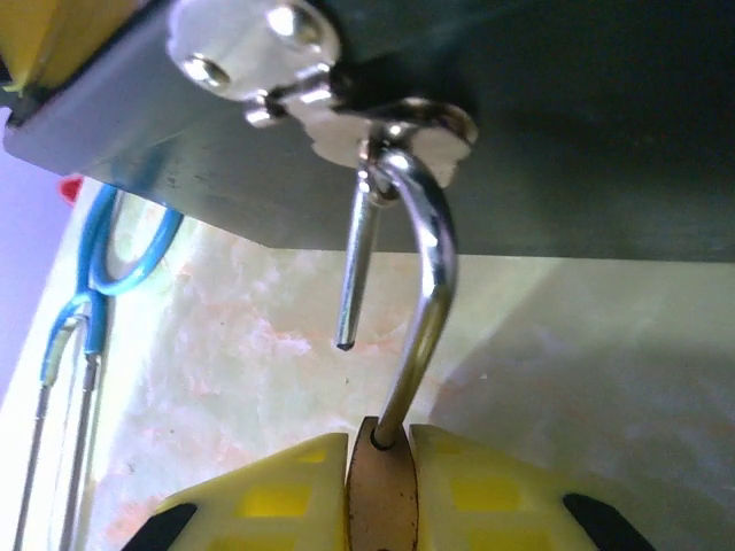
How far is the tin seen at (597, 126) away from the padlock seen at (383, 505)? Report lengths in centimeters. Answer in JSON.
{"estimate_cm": 6.6}
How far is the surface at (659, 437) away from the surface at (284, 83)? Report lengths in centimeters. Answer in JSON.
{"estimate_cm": 8.2}
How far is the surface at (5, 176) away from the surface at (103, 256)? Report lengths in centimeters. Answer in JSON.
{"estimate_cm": 25.1}
